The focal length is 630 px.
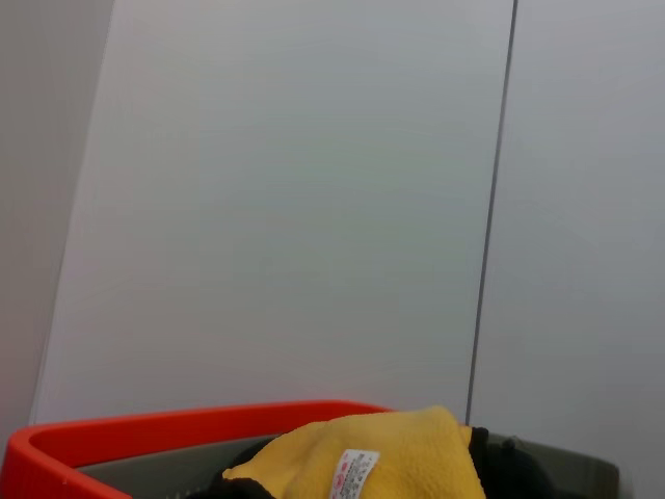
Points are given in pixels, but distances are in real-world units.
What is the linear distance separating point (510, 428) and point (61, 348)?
1.380 feet

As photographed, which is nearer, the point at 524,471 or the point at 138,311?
the point at 524,471

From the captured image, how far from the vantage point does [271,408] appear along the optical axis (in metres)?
0.50

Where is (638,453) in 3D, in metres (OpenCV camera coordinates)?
(0.318, 0.205, 0.650)

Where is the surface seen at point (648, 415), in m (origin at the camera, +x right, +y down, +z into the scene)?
(0.331, 0.167, 0.655)

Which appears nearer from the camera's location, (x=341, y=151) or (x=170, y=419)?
(x=170, y=419)

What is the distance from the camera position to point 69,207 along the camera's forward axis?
18.80 inches

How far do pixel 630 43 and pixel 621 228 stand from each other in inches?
7.82

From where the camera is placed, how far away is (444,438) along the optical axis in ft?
1.05

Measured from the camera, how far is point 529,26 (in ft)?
2.15

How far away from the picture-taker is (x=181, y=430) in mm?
434

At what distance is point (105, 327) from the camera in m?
0.48

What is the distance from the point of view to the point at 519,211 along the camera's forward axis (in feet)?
2.11

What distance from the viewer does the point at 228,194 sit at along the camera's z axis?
52.9 cm

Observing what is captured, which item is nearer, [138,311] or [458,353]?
[138,311]

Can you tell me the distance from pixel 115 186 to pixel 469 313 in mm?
350

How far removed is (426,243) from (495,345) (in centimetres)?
12.5
